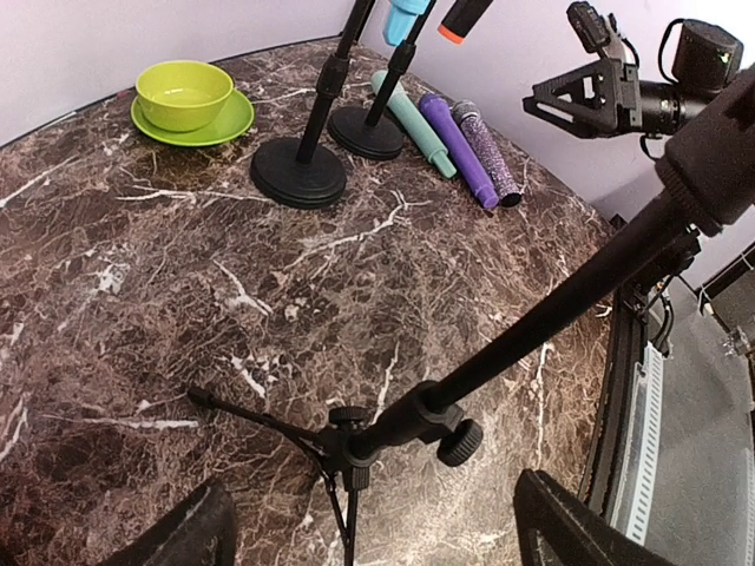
Please find the distance between the tripod at pixel (706, 168) and the gripper's fingertips.
a) 2.4 centimetres
b) 5.0 centimetres
c) 10.4 centimetres
c

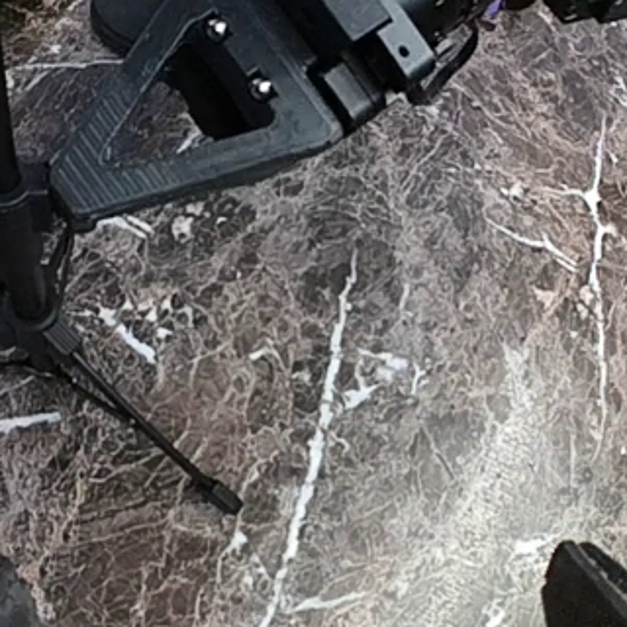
Please find the distance between the tripod at pixel (16, 294) and the gripper's fingertips.
a) 5.5 centimetres
b) 27.0 centimetres
c) 9.4 centimetres
d) 15.9 centimetres
d

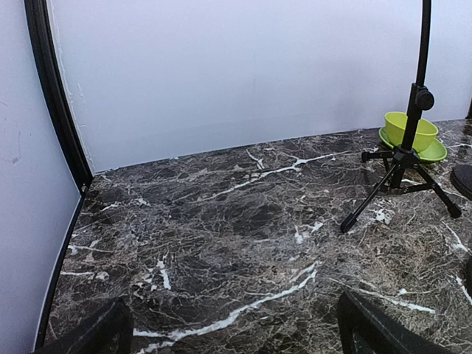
Please find the distance between the tripod stand at pixel (405, 158) and the gripper's fingertips.
a) 27.8 centimetres
b) 82.9 centimetres
c) 143.1 centimetres
d) 48.0 centimetres
a

